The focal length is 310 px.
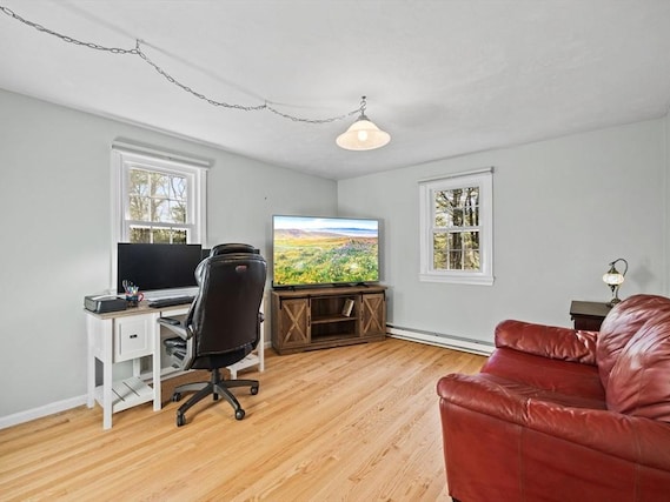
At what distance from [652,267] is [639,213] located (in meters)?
0.51

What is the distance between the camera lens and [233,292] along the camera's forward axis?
2.20 meters

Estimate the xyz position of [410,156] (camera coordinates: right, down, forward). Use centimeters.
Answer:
(94, -119, 397)

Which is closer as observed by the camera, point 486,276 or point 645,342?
point 645,342

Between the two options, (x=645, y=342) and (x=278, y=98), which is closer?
(x=645, y=342)

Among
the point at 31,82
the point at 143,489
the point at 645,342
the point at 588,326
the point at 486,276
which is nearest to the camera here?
the point at 645,342

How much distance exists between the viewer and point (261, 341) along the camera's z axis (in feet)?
10.0

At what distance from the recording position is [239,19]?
152 cm

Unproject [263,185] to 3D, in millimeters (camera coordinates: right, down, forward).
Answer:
(-953, -862, 4012)

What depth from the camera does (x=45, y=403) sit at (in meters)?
2.24

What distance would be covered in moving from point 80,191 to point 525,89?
3545 mm

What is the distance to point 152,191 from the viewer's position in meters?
2.97

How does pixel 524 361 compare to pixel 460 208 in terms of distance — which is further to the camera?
pixel 460 208

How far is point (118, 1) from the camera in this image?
1.40 metres

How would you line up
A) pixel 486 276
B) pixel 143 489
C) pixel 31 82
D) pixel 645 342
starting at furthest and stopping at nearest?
1. pixel 486 276
2. pixel 31 82
3. pixel 143 489
4. pixel 645 342

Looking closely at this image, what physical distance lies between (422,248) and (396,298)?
82 cm

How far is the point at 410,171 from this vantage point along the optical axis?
4.41 metres

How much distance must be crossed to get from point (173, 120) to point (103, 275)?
1.49 meters

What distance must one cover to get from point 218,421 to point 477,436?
1772 millimetres

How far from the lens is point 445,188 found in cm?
415

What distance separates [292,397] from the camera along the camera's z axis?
2.58 metres

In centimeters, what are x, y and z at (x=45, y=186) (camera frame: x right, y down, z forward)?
(-221, -49, 225)

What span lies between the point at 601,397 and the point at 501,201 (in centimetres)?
257
